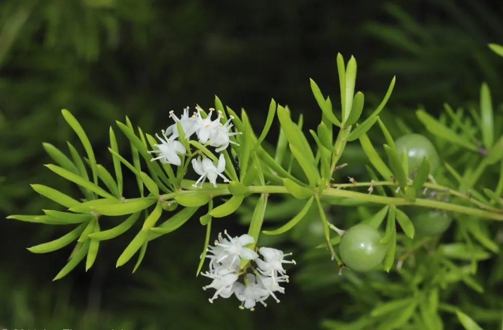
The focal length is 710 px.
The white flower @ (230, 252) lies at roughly 10 cm from the camera.
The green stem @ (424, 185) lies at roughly 11 cm from the camera.
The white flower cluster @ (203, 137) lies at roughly 10 cm from the camera.
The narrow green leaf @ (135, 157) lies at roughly 11 cm from the camera.
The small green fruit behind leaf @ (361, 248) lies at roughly 10 cm from the camera.
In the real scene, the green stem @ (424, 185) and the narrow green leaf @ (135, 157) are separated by 5 cm, point to point.
